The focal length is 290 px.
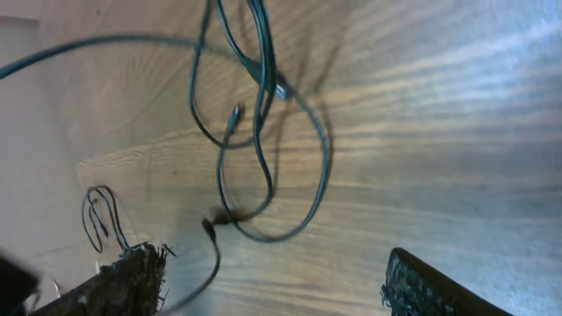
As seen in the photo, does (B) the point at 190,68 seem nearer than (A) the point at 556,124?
No

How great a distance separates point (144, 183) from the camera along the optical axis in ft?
1.551

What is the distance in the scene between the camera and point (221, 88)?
0.935 feet

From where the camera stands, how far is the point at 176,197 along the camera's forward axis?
403 mm

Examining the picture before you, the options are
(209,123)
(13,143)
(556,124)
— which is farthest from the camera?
(13,143)

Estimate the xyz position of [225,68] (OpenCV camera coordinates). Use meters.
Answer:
(-0.052, -0.086, 0.276)

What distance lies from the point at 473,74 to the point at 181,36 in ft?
0.929

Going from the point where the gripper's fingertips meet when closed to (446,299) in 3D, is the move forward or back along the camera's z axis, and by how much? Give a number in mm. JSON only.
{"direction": "back", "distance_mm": 33}

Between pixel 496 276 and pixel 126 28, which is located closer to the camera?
pixel 496 276

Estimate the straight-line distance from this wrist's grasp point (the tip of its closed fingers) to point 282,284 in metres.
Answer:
0.213

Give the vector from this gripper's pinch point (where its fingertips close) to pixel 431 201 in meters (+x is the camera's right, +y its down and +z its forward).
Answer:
(0.093, -0.007, 0.078)

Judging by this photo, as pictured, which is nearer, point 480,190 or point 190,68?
point 480,190

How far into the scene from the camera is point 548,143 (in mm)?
132

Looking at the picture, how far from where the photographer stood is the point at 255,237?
0.299 meters

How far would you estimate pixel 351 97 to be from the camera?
0.636 ft

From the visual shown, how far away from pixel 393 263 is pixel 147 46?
39.1 cm

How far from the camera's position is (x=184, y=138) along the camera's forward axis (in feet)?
1.161

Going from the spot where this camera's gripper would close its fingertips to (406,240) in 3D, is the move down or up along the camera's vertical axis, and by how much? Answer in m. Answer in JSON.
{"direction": "down", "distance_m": 0.021}

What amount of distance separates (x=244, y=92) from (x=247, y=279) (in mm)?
209

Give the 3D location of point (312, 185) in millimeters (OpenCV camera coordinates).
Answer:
(27, 24, 233)

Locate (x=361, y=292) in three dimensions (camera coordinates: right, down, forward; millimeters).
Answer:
(65, 107, 222)

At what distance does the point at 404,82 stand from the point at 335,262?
0.148 meters

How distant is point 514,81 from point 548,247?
84 mm

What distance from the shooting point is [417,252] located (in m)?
0.185

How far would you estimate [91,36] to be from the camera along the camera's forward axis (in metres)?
0.504

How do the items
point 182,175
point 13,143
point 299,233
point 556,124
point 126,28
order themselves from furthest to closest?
point 13,143 > point 126,28 > point 182,175 > point 299,233 > point 556,124

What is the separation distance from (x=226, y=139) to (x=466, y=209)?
0.712ft
